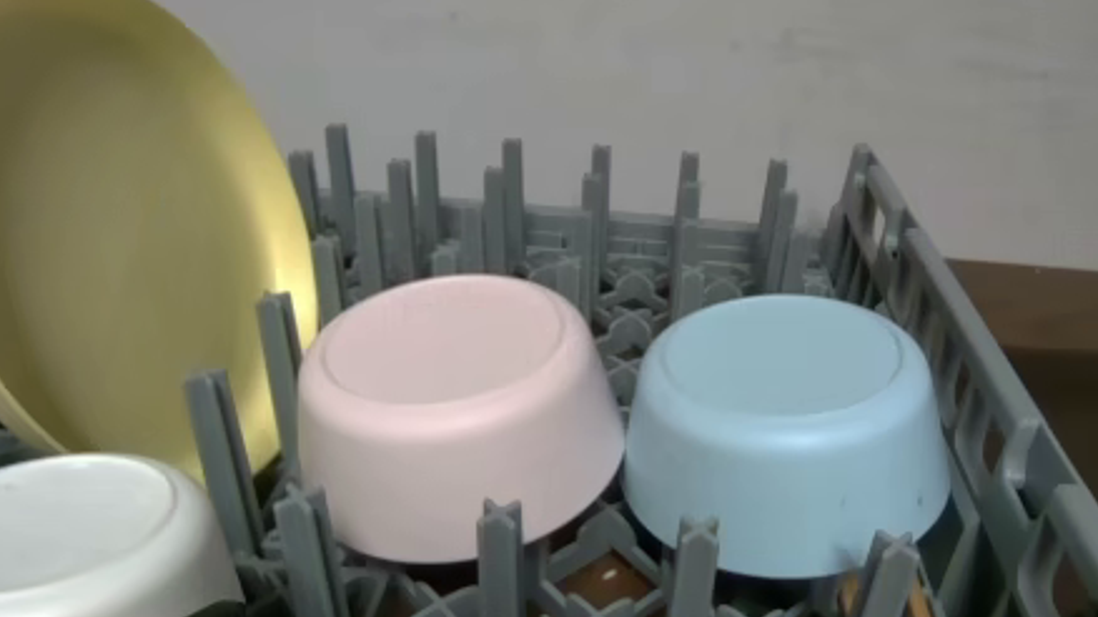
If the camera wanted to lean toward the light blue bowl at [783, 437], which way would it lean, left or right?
right

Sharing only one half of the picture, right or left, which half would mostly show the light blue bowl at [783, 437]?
right

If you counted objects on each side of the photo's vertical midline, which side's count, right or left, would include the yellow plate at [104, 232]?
left

